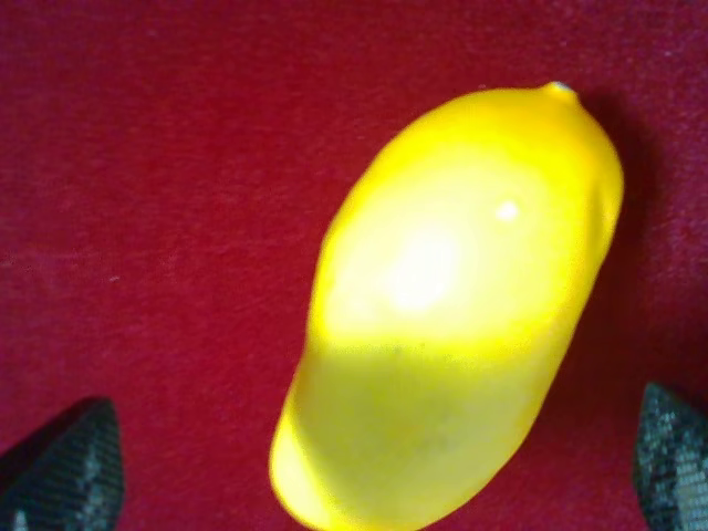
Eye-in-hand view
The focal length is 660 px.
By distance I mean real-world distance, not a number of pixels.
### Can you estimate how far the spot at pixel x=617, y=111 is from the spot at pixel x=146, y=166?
about 5.0 inches

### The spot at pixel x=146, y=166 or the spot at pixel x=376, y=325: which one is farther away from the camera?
the spot at pixel x=146, y=166

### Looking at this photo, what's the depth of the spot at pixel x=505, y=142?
about 5.1 inches

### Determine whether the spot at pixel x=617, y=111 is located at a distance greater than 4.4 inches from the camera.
yes

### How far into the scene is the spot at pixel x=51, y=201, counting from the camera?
about 7.6 inches

